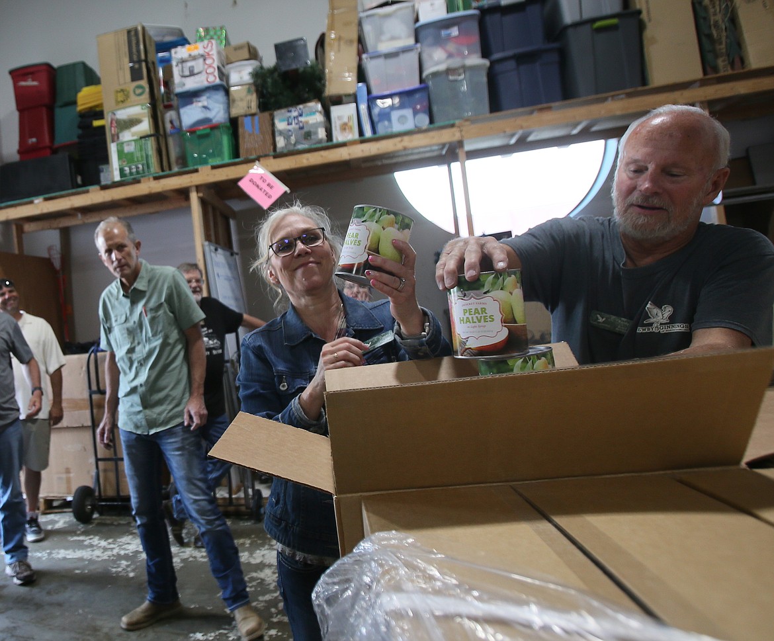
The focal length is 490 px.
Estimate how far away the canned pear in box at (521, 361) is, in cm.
73.6
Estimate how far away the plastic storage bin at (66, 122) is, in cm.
439.8
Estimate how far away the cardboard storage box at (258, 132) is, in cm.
368.6
